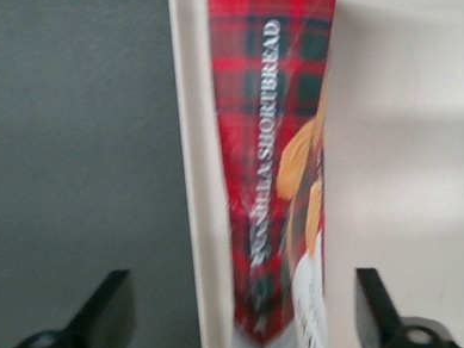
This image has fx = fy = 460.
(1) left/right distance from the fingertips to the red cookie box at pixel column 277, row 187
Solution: 0.013 m right
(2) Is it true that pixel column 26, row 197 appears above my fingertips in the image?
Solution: yes
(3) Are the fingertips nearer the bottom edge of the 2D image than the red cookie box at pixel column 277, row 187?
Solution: yes
